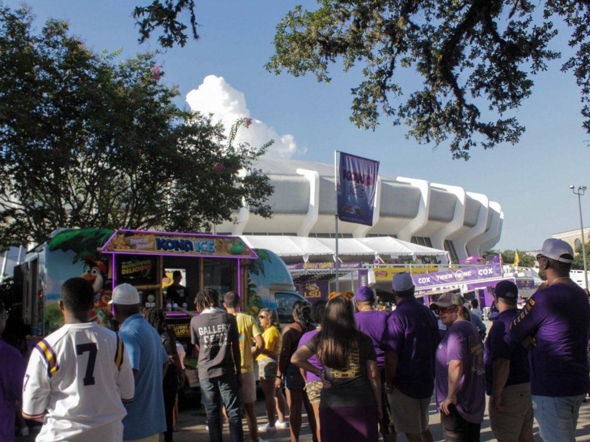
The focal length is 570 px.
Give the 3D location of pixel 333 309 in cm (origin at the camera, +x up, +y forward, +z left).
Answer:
(-67, 430, -29)

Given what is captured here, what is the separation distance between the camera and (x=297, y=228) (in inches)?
1967

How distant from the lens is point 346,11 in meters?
9.91

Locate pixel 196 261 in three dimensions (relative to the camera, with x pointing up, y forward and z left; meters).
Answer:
(-0.75, 10.62, 1.84)

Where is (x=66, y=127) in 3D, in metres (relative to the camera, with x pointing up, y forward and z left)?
(2.46, 15.08, 6.05)

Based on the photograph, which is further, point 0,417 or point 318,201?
point 318,201

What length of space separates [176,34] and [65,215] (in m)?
9.54

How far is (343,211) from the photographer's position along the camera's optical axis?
16.0 meters

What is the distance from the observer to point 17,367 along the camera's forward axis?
12.1 feet

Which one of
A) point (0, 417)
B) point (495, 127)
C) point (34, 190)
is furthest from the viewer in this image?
point (34, 190)

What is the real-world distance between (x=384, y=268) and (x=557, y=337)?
27697 mm

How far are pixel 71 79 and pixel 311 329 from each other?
11.4 meters

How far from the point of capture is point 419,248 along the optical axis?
44.8 meters

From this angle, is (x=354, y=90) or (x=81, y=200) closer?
(x=354, y=90)

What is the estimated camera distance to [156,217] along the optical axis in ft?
57.7

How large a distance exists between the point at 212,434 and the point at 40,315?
498 cm

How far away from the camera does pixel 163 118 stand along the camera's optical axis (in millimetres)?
16172

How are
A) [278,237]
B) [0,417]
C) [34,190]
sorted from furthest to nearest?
[278,237] > [34,190] > [0,417]

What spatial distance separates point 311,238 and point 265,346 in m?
37.1

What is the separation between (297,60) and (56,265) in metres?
5.44

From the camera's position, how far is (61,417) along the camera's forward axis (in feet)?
10.1

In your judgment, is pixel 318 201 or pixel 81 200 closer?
pixel 81 200

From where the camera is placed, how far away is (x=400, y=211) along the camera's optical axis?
179ft
